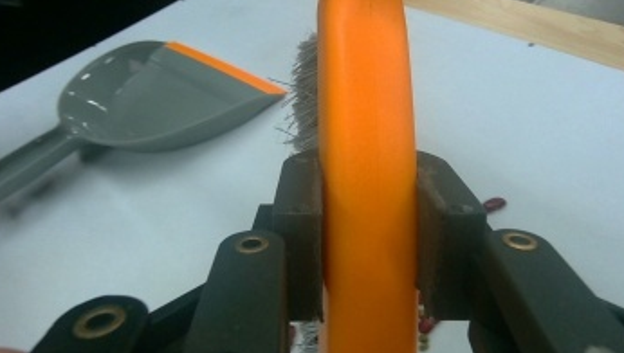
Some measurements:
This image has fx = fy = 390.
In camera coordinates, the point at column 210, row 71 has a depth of 38.1 centimetres.
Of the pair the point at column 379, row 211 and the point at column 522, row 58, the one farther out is the point at column 522, row 58.
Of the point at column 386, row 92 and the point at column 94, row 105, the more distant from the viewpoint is the point at column 94, row 105.
